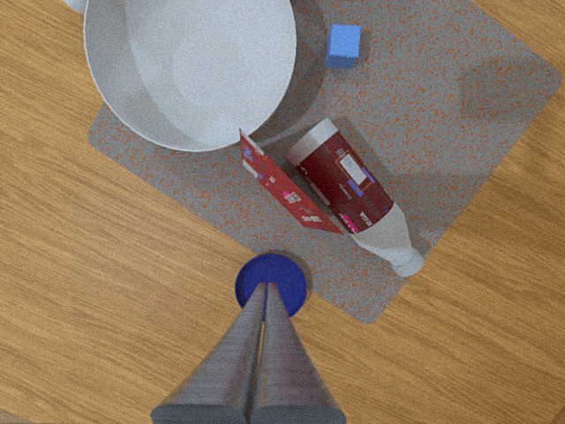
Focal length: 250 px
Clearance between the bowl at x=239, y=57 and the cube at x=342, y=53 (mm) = 36
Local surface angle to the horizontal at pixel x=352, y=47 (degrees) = 0
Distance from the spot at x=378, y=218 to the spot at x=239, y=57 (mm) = 209
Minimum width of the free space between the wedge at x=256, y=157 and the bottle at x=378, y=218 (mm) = 8
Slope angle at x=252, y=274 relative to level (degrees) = 1
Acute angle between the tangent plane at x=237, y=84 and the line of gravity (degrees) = 90
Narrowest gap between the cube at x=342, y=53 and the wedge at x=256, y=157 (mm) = 107
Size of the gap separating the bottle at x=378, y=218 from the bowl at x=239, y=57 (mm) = 31
